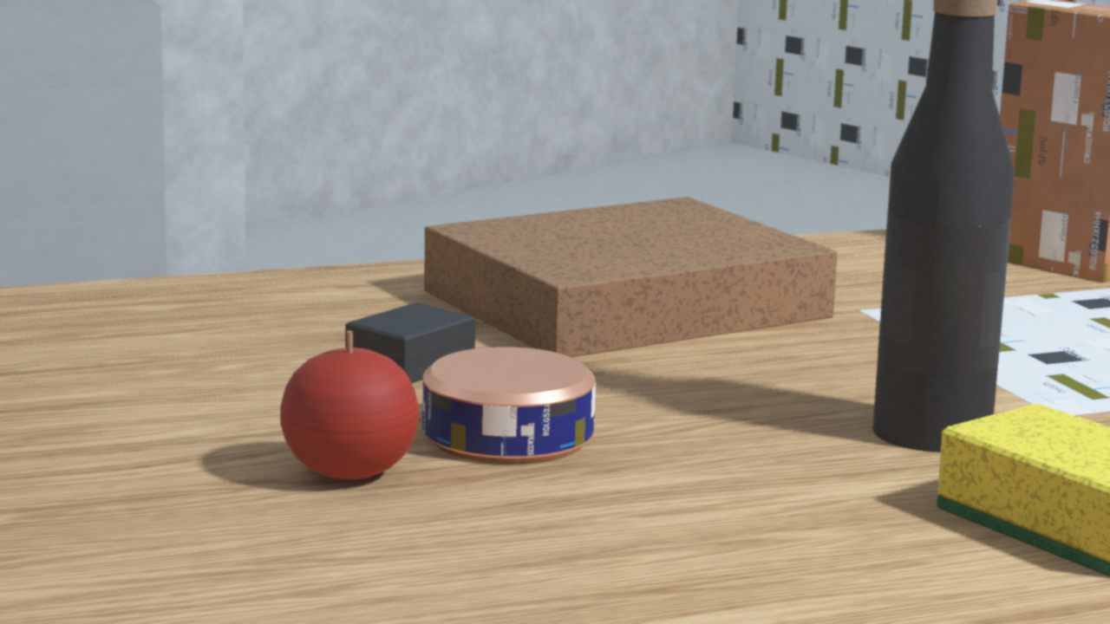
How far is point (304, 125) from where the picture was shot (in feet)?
15.419

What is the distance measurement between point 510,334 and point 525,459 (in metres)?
0.216

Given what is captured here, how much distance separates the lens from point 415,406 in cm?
102.9

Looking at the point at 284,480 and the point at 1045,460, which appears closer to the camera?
the point at 1045,460

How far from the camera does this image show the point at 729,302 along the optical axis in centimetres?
128.0

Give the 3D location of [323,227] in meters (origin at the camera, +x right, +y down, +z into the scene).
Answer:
(-0.489, -0.179, 4.689)

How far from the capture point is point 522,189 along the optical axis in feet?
16.701

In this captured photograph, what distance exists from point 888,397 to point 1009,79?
407 millimetres

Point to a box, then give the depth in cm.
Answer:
(628,275), 124.6 cm

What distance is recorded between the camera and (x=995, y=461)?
987 mm

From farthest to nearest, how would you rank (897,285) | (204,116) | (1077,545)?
(204,116) → (897,285) → (1077,545)

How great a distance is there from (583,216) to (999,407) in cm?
32.3

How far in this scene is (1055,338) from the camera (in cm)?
129.3

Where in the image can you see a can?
(508, 405)

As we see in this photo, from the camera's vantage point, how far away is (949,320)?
107.6 centimetres

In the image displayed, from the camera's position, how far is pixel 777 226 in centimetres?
480.6

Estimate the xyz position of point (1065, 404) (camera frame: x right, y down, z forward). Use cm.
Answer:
(27.0, 4.9, 117.4)

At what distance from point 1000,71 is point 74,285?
3.956 meters

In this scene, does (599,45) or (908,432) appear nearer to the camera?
(908,432)
